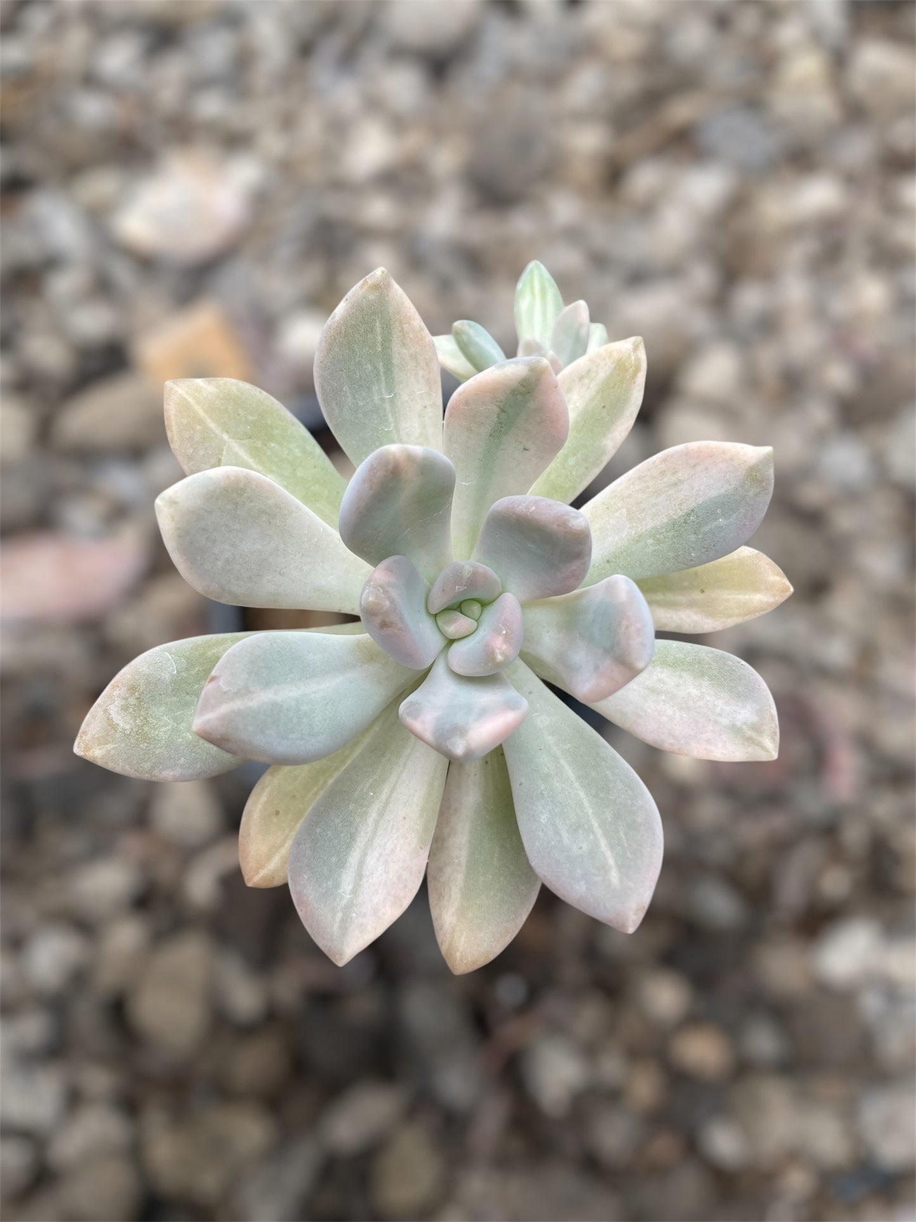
From the image, the width of the white-green leaf at pixel 582,812 is estimated at 1.8 centimetres.
The range from the camera to the thick fleshy leaf at pixel 366,841 is 19.6 centimetres.
The estimated width of the rosette of leaves at pixel 447,627 is 9.1 centimetres.
The thick fleshy leaf at pixel 366,841 is approximately 1.8 centimetres in width.
